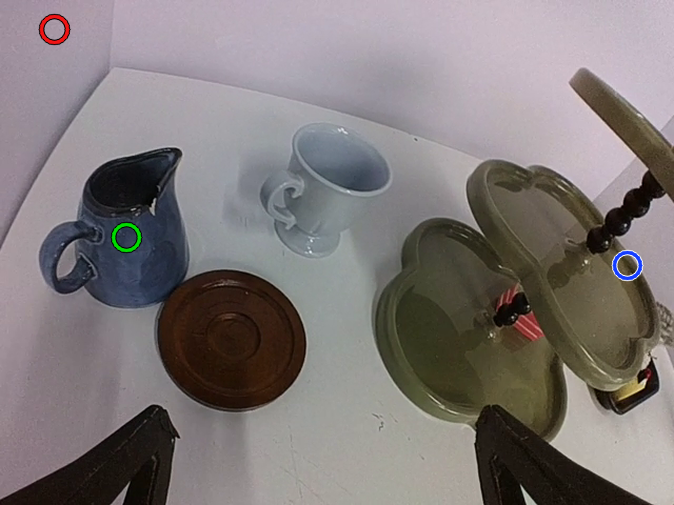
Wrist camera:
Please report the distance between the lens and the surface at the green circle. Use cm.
~19.8 centimeters

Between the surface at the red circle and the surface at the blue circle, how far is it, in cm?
~61.4 centimeters

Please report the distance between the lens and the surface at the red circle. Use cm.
~22.4 centimeters

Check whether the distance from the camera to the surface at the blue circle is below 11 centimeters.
no

